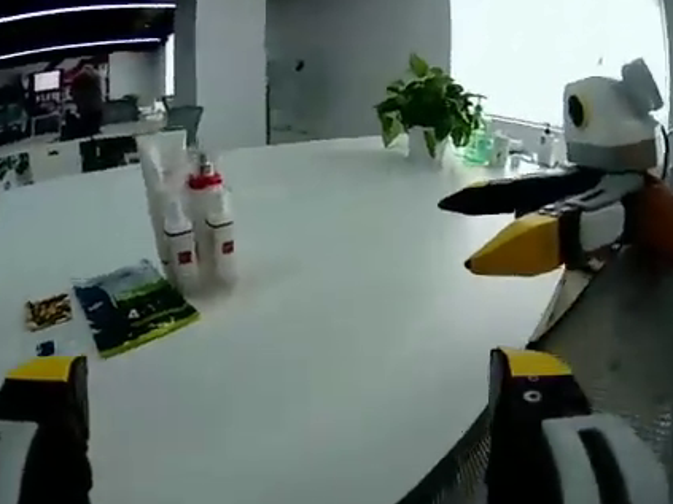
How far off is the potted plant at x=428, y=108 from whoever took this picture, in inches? I'd estimate 38.2in.
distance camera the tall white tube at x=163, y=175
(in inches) That's 12.5in.
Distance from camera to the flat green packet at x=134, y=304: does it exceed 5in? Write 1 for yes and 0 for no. 1
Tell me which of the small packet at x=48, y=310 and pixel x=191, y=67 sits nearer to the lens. It looks like the small packet at x=48, y=310 is nearer.
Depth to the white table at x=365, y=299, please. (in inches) That's 15.1in.
